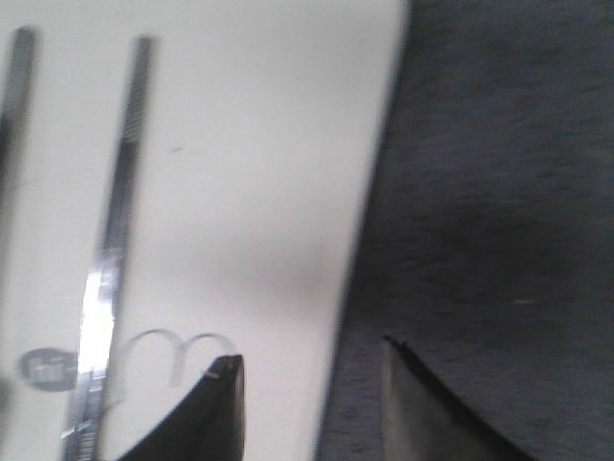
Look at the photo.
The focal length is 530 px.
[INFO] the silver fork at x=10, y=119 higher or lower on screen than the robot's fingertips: higher
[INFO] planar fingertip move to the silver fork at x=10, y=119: left: 123 mm, then up: 43 mm
